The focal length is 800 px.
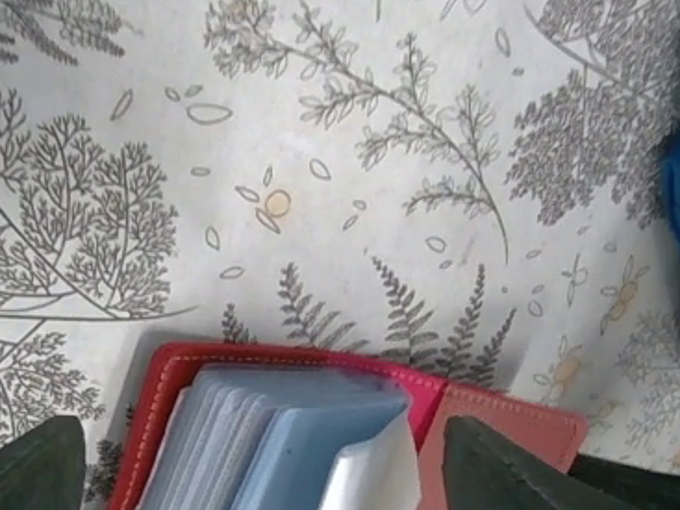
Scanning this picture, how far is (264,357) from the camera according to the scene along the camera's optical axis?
0.224 m

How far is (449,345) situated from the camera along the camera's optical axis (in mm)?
268

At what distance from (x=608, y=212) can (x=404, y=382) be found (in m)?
0.096

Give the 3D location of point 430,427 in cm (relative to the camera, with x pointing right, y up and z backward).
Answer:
(2.9, -5.5, -25.4)

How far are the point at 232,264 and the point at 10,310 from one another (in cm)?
5.7

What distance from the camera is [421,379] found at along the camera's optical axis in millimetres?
251

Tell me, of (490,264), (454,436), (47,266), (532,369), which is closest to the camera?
(454,436)

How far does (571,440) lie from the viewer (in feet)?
0.896

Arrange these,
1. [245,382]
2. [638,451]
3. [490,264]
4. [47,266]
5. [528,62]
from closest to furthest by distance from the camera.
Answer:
[47,266], [245,382], [528,62], [490,264], [638,451]

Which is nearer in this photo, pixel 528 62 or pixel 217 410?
pixel 217 410

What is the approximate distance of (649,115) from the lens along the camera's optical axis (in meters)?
0.272

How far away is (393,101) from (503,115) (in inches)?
1.58

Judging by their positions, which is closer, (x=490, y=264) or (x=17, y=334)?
(x=17, y=334)

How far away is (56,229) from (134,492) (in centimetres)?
7.7

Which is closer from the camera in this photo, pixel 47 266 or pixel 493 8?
pixel 47 266

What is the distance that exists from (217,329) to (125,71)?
7.4 centimetres

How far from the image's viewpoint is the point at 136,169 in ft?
0.599

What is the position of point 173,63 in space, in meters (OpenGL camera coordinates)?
(-0.037, 0.042, -0.177)

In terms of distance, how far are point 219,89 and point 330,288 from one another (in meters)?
0.069

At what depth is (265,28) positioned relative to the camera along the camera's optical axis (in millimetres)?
186

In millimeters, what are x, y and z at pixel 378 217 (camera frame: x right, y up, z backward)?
(10, 10, -228)

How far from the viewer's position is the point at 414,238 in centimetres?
23.8

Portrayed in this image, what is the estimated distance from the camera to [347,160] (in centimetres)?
21.4
